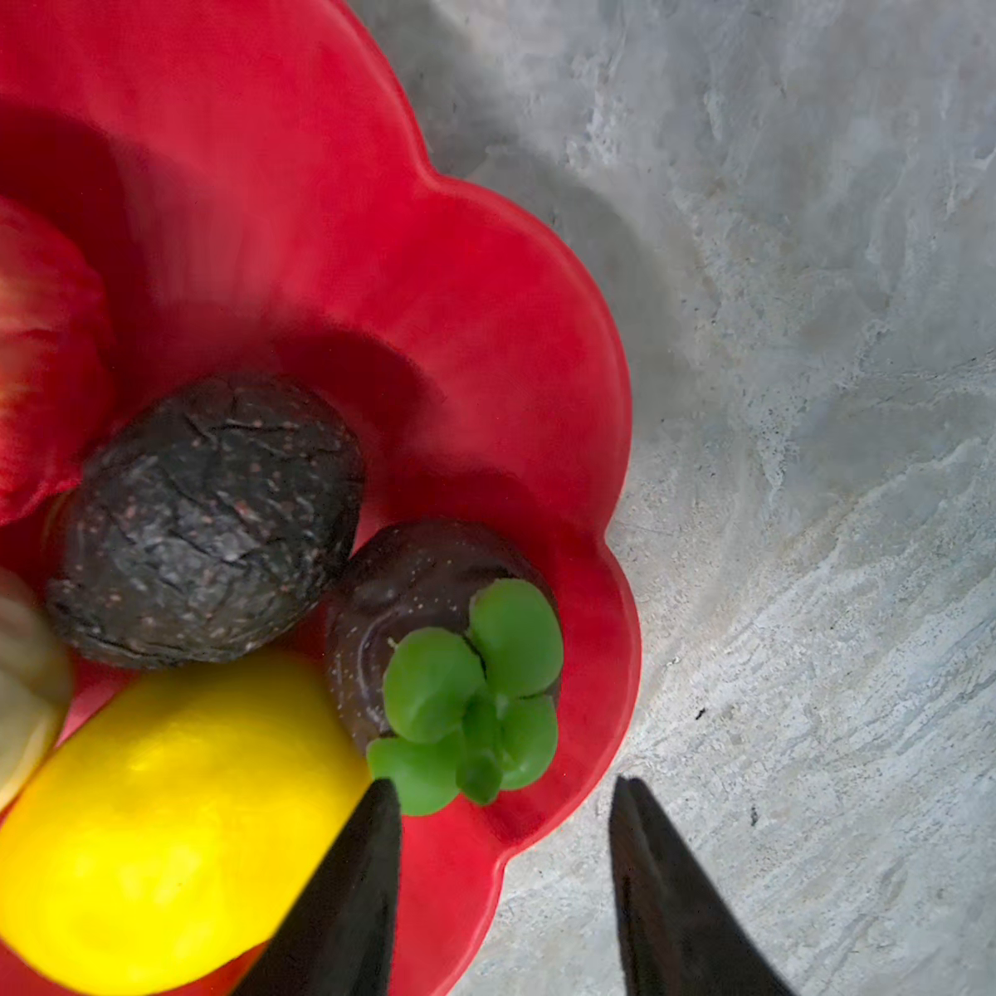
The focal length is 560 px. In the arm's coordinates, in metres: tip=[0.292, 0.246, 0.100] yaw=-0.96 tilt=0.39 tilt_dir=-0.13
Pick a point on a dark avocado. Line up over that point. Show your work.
Dark avocado: pixel (212, 516)
Where the gripper would land: (474, 747)
Error right in the image: about -0.048 m
Error up in the image: about 0.042 m
Image right, in the arm's axes = (cos(yaw), sin(yaw)) = (cos(-0.96), sin(-0.96)) = (0.574, -0.819)
Image up, in the arm's axes = (-sin(yaw), cos(yaw)) = (0.819, 0.574)
Move = error right * image right + error up * image up = -0.048 * (0.574, -0.819) + 0.042 * (0.819, 0.574) = (0.007, 0.063) m
Goal = tip + move = (0.292, 0.246) + (0.007, 0.063) = (0.299, 0.309) m
Distance to move = sqrt(0.007^2 + 0.063^2) = 0.063 m
Lined up before the move (within 0.02 m)? 0.063 >= 0.02, so no
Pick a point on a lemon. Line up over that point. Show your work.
Lemon: pixel (168, 832)
Where the gripper would land: (474, 747)
Error right in the image: about -0.060 m
Error up in the image: about -0.018 m
Image right, in the arm's axes = (cos(yaw), sin(yaw)) = (cos(-0.96), sin(-0.96)) = (0.574, -0.819)
Image up, in the arm's axes = (-sin(yaw), cos(yaw)) = (0.819, 0.574)
Move = error right * image right + error up * image up = -0.060 * (0.574, -0.819) + (-0.018) * (0.819, 0.574) = (-0.049, 0.039) m
Goal = tip + move = (0.292, 0.246) + (-0.049, 0.039) = (0.243, 0.285) m
Distance to move = sqrt((-0.049)^2 + 0.039^2) = 0.063 m
Lined up before the move (within 0.02 m)? 0.063 >= 0.02, so no
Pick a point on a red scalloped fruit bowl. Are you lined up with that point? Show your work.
Red scalloped fruit bowl: pixel (207, 133)
Where the gripper would land: (474, 747)
Error right in the image: about -0.048 m
Error up in the image: about 0.115 m
Image right, in the arm's axes = (cos(yaw), sin(yaw)) = (cos(-0.96), sin(-0.96)) = (0.574, -0.819)
Image up, in the arm's axes = (-sin(yaw), cos(yaw)) = (0.819, 0.574)
Move = error right * image right + error up * image up = -0.048 * (0.574, -0.819) + 0.115 * (0.819, 0.574) = (0.067, 0.105) m
Goal = tip + move = (0.292, 0.246) + (0.067, 0.105) = (0.359, 0.351) m
Distance to move = sqrt(0.067^2 + 0.105^2) = 0.125 m
Lined up (within 0.02 m)? 0.125 >= 0.02, so no
